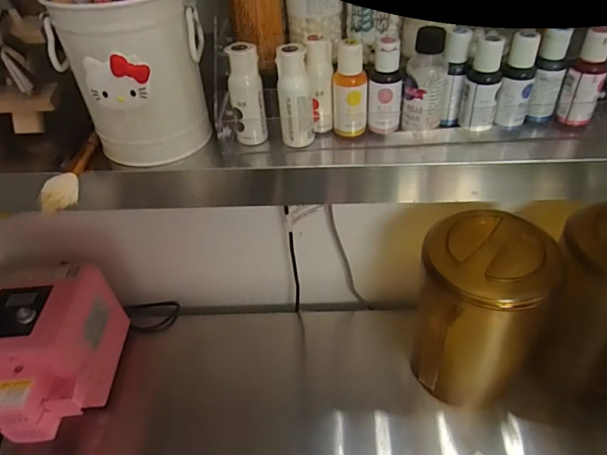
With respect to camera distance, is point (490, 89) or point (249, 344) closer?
point (490, 89)

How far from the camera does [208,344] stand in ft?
3.157

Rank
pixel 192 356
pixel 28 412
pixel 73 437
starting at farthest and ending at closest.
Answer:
pixel 192 356
pixel 73 437
pixel 28 412

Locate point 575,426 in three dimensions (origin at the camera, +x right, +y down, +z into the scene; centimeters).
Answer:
(41.5, 30.4, 66.1)

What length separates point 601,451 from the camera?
0.627m

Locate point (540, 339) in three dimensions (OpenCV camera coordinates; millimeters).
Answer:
(398, 188, 731)

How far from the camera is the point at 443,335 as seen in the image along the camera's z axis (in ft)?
1.811

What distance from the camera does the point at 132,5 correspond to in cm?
27.7

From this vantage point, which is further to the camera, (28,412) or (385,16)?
(28,412)

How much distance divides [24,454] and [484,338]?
2.873ft

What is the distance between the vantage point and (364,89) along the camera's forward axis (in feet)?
1.083

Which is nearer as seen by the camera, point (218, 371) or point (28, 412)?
point (28, 412)

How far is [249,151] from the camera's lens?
1.179 ft

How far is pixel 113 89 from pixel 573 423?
75.8cm

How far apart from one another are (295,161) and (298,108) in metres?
0.047

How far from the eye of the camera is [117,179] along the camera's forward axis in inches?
14.27

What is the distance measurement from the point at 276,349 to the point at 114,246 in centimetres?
41.0

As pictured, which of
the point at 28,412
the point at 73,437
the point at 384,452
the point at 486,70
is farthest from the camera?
the point at 384,452

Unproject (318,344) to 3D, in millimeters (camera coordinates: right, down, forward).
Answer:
(36, 271, 1020)

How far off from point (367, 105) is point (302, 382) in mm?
823

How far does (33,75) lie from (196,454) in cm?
90.6

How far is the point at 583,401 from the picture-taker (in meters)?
0.650

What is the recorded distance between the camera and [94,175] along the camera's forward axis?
0.353 meters
